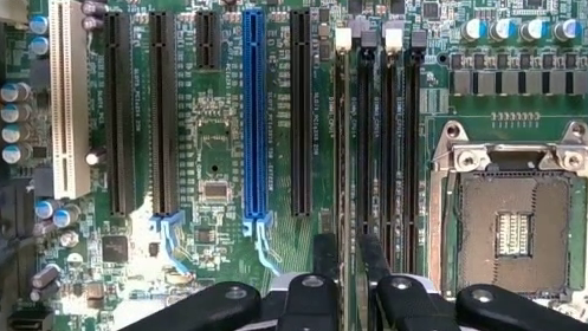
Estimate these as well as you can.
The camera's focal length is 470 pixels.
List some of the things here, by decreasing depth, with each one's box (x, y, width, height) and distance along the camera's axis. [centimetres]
- silver cylindrical capacitor: [31, 264, 29, 24]; 20.6 cm
- silver cylindrical capacitor: [53, 203, 27, 25]; 20.4 cm
- blue expansion slot: [243, 9, 24, 211]; 20.2 cm
- silver cylindrical capacitor: [1, 143, 32, 21]; 20.2 cm
- silver cylindrical capacitor: [1, 123, 31, 21]; 20.2 cm
- silver cylindrical capacitor: [0, 103, 32, 20]; 20.2 cm
- black expansion slot: [290, 8, 24, 208]; 20.2 cm
- silver cylindrical capacitor: [461, 19, 24, 24]; 20.0 cm
- black expansion slot: [149, 12, 30, 203]; 20.0 cm
- black expansion slot: [104, 12, 31, 204]; 19.9 cm
- silver cylindrical capacitor: [554, 19, 26, 24]; 19.7 cm

